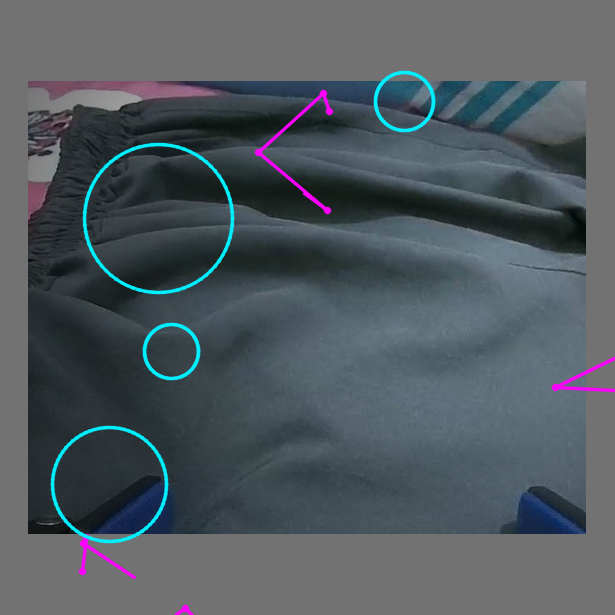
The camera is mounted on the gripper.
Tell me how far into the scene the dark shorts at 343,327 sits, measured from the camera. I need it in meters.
0.198 meters
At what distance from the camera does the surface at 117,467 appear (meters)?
0.138 meters
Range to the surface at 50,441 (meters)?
0.134 meters
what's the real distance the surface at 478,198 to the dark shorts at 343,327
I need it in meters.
0.127 meters
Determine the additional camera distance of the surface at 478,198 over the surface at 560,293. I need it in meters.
0.057 meters
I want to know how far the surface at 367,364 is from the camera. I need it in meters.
0.184 meters
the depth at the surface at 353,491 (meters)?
0.146 meters
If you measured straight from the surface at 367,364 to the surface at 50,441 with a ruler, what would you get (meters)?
0.100 meters
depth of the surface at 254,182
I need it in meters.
0.266 meters
